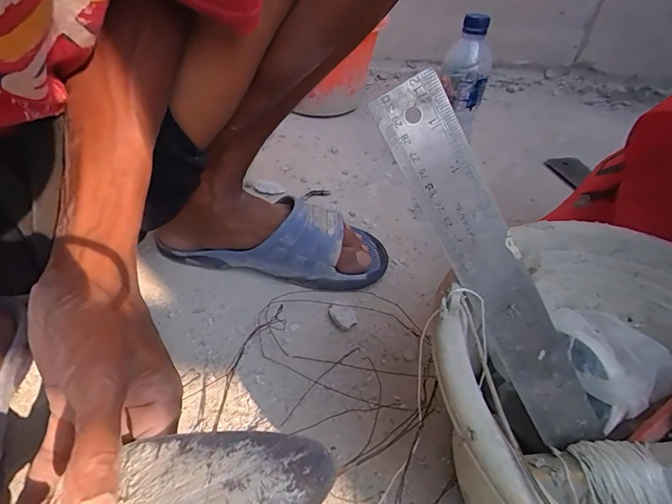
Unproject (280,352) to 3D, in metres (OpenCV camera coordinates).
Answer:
(-0.053, 0.096, 0.390)

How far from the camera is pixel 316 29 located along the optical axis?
308mm

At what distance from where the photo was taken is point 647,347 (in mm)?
284

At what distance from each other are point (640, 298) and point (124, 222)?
0.365 metres

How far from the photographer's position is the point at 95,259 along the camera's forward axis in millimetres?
227

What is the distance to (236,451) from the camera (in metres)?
0.183

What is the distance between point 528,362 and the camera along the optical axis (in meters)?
0.246

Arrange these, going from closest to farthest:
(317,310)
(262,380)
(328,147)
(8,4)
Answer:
1. (8,4)
2. (262,380)
3. (317,310)
4. (328,147)

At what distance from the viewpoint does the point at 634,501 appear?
0.216 meters

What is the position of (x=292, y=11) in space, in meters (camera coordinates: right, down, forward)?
(-0.032, -0.178, 0.303)

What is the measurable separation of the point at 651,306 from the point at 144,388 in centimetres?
34.8

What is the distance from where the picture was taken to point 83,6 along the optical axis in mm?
207

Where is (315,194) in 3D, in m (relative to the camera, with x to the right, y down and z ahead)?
(-0.030, -0.084, 0.596)

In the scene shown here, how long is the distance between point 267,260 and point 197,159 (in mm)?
137

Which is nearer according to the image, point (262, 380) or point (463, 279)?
point (463, 279)

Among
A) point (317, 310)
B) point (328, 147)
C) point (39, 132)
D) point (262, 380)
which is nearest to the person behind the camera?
point (39, 132)

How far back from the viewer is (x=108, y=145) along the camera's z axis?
249 millimetres

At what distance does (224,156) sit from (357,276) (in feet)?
0.603

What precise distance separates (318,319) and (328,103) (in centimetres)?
46.3

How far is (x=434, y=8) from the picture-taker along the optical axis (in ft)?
3.402

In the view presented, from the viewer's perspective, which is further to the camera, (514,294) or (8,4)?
(514,294)

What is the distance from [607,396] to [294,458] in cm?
21.6

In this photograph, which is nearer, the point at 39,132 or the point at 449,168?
the point at 449,168
